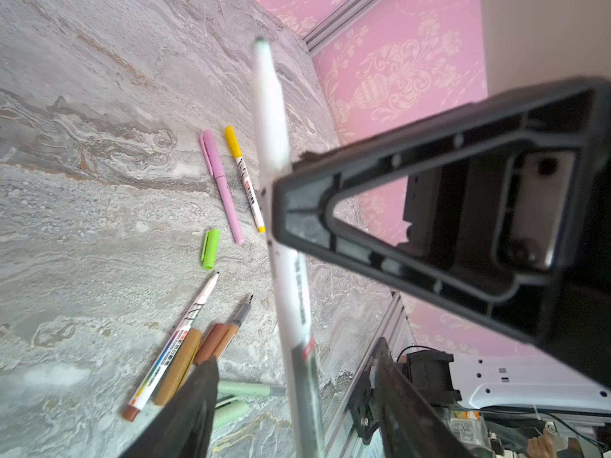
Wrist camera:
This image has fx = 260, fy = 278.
**Question:** Would a gripper nudging the bright green pen cap at (x=211, y=249) straight to the image's vertical midline push it left or right?
**Answer:** right

**Question:** Quick one, camera's view: which side of the tan cap at (x=179, y=366) is closer to the gripper, right or left?
**Answer:** right

**Question:** Taking image rows numbered from the top, is the row of the pink pen at (x=221, y=186) minus the row of the brown pen at (x=218, y=334) negative or positive?
**Answer:** negative

